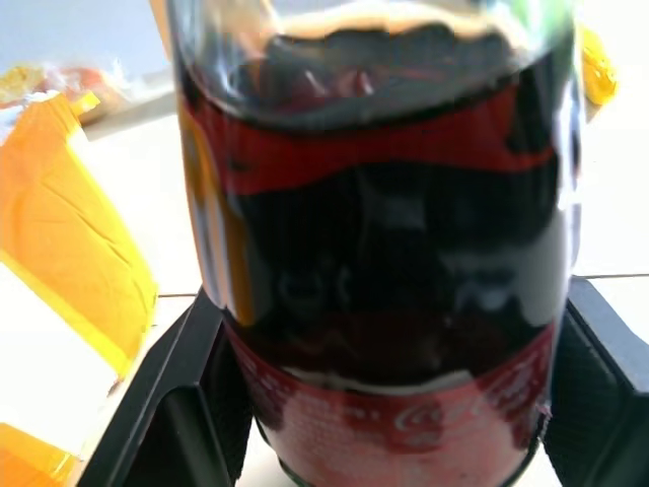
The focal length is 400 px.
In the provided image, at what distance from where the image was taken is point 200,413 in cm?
6.0

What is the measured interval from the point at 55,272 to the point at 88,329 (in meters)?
0.025

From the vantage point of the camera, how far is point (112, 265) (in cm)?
16.7

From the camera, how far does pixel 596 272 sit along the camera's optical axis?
155mm

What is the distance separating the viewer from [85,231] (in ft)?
0.514

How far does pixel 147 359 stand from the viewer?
6.3 cm

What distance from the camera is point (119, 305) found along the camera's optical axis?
0.166 metres

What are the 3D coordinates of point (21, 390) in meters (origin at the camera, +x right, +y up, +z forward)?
(-0.092, -0.046, 0.122)

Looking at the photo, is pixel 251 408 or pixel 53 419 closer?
pixel 251 408

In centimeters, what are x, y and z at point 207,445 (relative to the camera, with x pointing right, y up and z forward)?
(-1.8, -3.2, 6.2)

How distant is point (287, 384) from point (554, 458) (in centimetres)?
4.8

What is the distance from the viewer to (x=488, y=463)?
0.204ft

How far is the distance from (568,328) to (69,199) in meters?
0.166

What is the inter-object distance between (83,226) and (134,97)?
326mm

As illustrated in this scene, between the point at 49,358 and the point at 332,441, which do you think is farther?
the point at 49,358

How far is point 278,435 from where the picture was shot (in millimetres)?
64

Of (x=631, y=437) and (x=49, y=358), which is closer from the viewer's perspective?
(x=631, y=437)

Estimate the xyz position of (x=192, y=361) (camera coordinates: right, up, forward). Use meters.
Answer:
(-0.020, -0.018, 0.062)

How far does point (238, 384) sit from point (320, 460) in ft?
0.060

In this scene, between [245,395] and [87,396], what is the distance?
0.351ft

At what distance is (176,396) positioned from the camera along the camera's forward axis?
5.8cm
